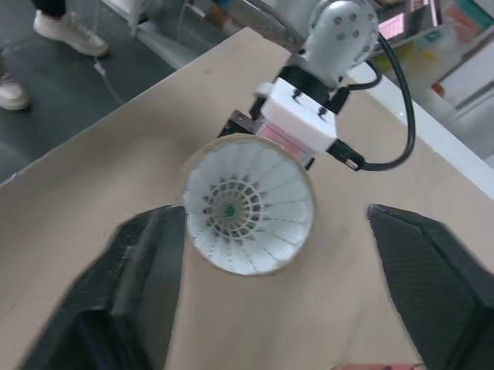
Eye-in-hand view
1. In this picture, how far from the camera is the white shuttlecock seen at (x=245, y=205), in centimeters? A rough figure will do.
17
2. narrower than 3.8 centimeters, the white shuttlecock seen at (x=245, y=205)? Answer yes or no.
no
